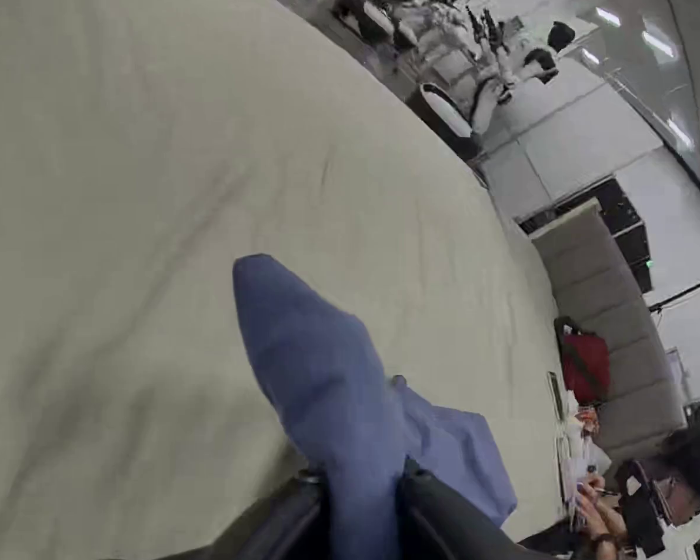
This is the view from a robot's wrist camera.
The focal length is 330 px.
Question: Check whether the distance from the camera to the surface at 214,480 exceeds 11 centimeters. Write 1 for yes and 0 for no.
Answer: 1

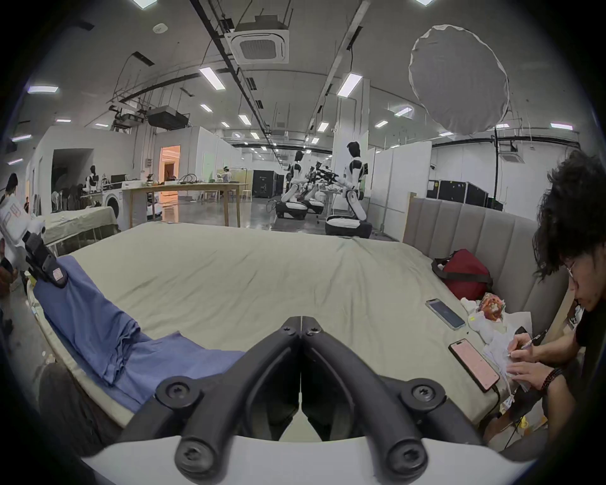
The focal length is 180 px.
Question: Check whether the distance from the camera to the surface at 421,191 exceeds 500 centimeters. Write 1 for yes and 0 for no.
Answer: 0

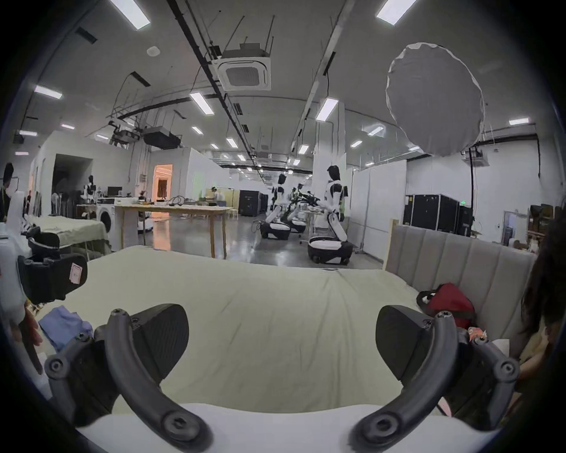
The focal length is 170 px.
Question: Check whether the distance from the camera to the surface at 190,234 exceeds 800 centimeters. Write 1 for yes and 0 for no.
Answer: 0

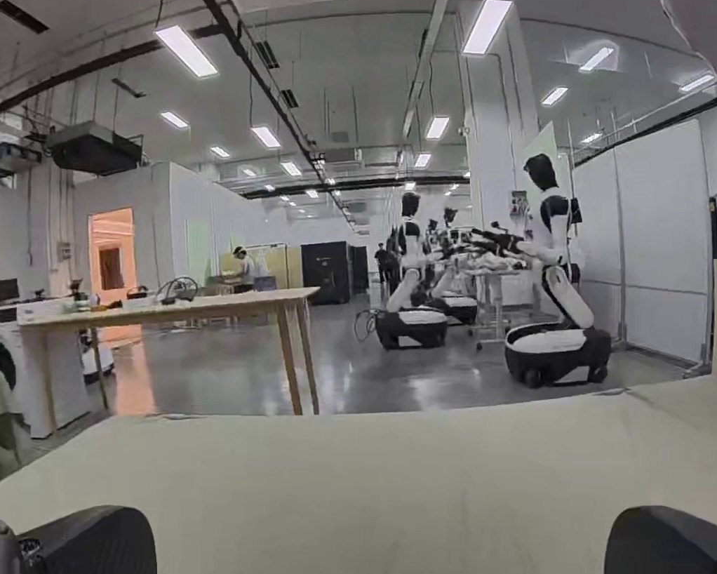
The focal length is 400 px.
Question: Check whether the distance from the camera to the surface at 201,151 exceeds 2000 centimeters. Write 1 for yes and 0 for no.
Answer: 0

